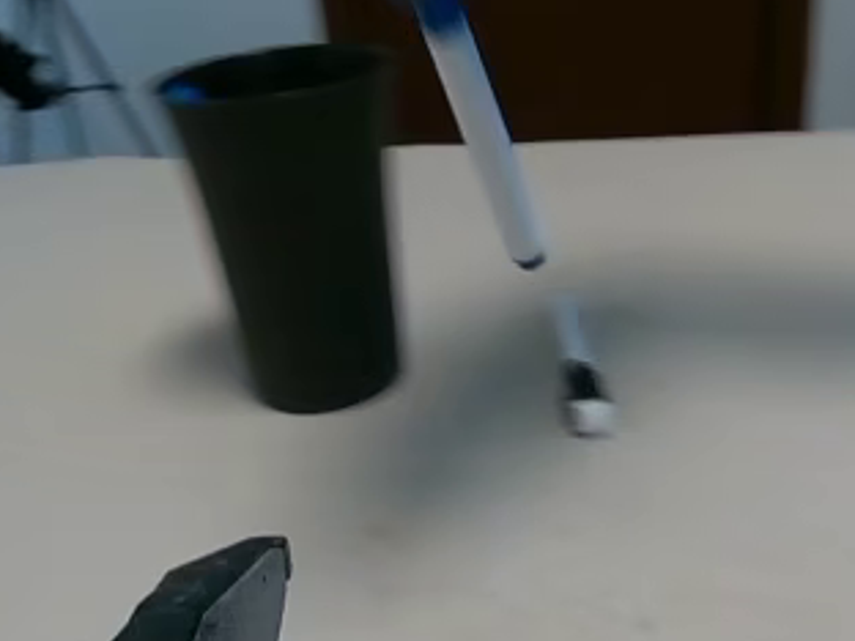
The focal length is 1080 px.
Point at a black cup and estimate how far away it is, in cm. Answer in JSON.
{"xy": [280, 130], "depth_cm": 32.5}
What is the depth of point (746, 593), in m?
0.281
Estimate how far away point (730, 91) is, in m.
1.916
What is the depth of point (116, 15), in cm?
209.9
